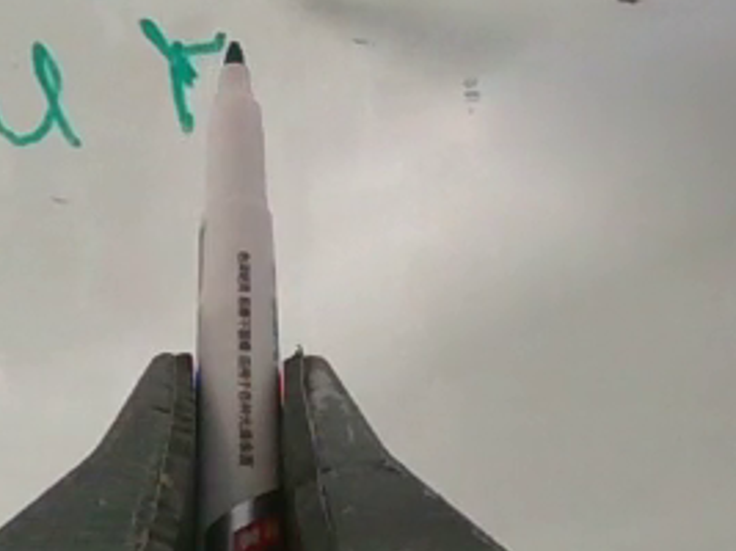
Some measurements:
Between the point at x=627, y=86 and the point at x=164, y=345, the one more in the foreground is the point at x=627, y=86.
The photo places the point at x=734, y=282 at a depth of 22.8 centimetres.
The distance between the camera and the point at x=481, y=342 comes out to 24.3 centimetres.
